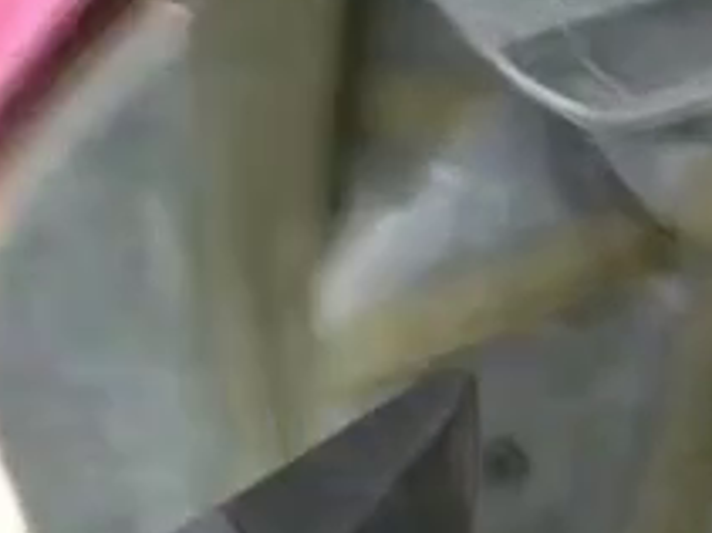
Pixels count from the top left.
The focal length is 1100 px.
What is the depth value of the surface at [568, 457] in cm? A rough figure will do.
22 cm.
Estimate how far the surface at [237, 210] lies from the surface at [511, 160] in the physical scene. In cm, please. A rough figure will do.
7 cm.
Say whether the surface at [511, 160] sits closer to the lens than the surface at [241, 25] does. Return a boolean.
True
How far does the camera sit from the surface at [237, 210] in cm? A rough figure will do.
26 cm.
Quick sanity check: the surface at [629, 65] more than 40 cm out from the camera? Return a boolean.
False
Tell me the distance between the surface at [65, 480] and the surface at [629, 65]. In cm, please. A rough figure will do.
19 cm.
